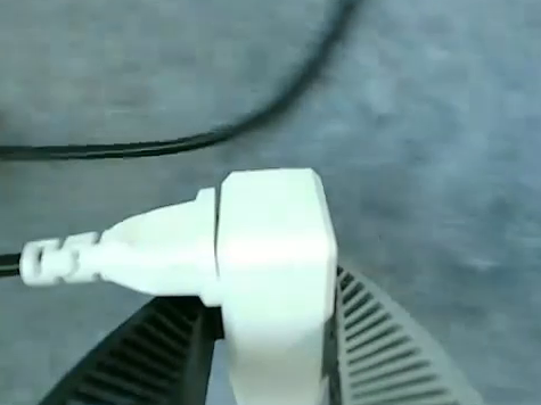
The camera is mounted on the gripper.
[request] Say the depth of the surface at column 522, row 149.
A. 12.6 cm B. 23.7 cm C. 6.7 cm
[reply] A
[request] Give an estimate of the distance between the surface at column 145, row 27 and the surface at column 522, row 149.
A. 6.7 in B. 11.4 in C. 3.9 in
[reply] C
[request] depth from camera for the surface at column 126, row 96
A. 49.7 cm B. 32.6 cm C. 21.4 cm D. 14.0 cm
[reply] D
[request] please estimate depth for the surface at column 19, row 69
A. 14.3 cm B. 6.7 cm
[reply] A
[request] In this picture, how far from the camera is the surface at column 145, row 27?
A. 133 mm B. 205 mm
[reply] A
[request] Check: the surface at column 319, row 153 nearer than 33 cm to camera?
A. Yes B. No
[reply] A
